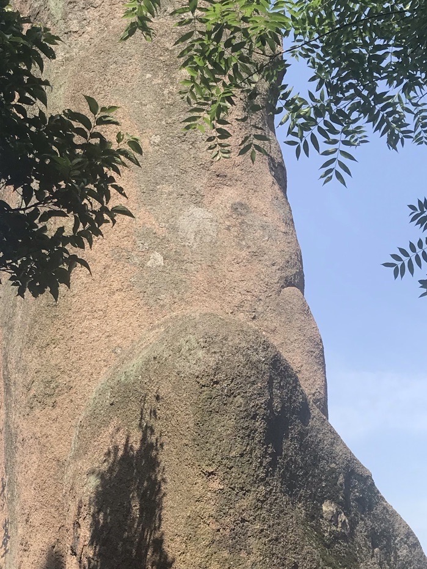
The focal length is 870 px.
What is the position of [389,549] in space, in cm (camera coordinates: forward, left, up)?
(636, -131, -197)

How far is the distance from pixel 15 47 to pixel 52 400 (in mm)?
3247

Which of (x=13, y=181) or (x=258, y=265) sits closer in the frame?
(x=13, y=181)

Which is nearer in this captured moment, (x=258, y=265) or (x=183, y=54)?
(x=183, y=54)

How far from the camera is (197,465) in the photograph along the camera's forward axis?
5716mm

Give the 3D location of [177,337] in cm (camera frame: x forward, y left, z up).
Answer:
(623, 26, -39)

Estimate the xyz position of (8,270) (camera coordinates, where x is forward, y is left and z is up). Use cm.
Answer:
(623, 148, 10)

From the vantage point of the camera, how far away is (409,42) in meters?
6.59

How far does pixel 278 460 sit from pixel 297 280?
10.3 feet

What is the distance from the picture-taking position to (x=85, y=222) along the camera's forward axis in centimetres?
589

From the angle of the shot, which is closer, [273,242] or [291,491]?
[291,491]

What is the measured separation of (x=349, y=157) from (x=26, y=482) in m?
4.00

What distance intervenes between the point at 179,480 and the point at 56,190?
83.4 inches

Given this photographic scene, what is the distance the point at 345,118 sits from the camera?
761cm

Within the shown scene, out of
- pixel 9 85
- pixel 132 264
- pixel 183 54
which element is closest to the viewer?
pixel 9 85

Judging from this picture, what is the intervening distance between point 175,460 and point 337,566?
1.33 meters

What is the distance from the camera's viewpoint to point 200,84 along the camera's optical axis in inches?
270

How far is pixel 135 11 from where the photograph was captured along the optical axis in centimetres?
648

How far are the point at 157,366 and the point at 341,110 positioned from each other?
2.86 meters

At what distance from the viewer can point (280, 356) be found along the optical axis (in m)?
6.33

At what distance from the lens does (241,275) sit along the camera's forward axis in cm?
823

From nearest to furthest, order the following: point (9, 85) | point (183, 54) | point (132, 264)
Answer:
point (9, 85) → point (183, 54) → point (132, 264)

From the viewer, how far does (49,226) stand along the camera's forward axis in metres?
8.47
